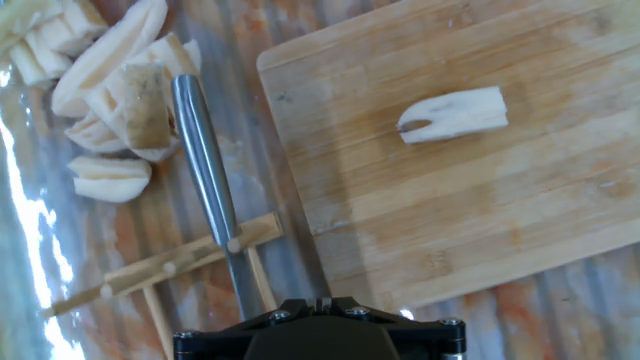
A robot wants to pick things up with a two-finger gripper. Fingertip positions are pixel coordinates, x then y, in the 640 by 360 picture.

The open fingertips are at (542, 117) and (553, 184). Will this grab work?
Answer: No

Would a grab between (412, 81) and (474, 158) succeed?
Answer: Yes

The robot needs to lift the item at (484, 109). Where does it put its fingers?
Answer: [[439, 84], [451, 152]]

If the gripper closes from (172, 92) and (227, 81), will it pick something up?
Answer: No

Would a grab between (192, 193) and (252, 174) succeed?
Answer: Yes

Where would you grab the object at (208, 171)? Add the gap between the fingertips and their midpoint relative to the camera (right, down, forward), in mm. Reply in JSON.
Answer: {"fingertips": [[199, 209], [255, 195]], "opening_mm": 42, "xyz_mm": [-69, 12, 323]}

